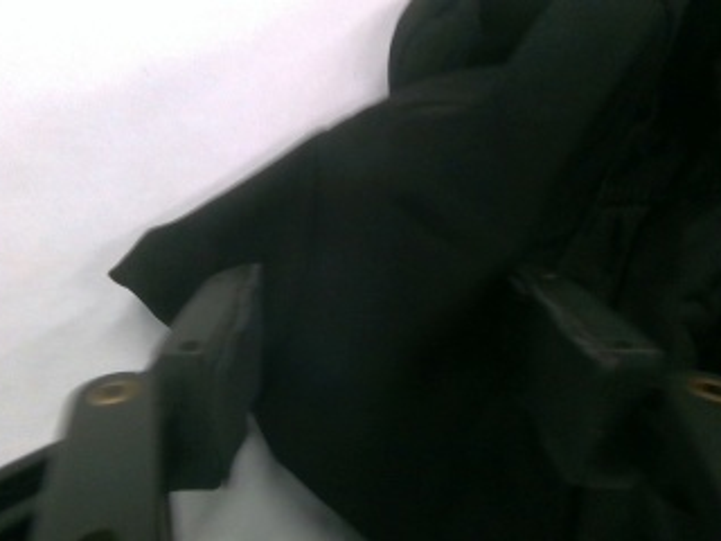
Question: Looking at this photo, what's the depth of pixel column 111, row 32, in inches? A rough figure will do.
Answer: 5 inches

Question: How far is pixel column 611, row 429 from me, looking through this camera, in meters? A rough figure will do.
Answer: 0.07 meters

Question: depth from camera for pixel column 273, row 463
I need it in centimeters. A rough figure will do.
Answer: 9 centimeters

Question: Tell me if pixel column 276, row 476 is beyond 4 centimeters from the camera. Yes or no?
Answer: Yes

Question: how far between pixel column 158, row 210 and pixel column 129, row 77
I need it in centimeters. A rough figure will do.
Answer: 4 centimeters

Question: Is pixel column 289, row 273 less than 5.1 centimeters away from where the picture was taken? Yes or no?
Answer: No

